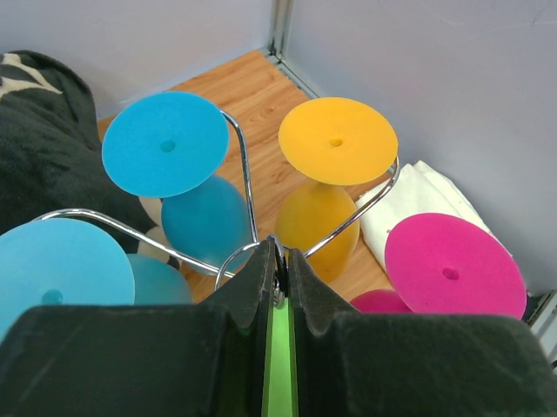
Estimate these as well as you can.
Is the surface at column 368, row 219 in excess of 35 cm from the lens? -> yes
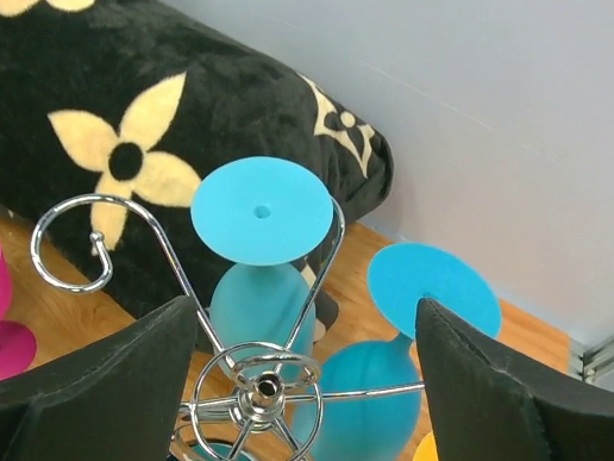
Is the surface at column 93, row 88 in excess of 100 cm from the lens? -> no
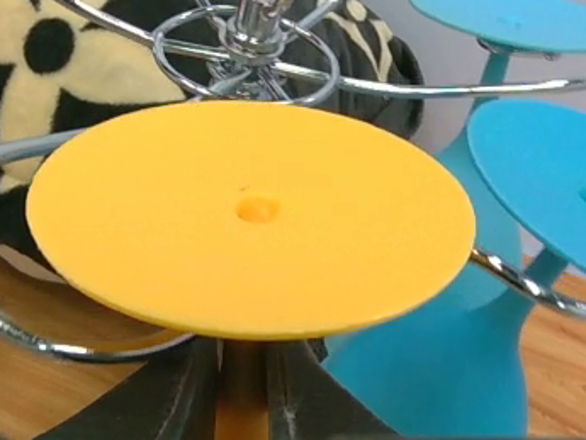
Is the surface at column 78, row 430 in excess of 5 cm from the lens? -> yes
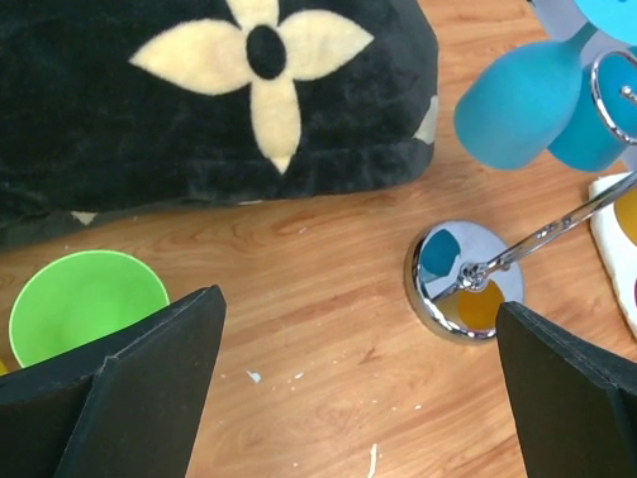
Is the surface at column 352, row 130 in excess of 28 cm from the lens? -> yes
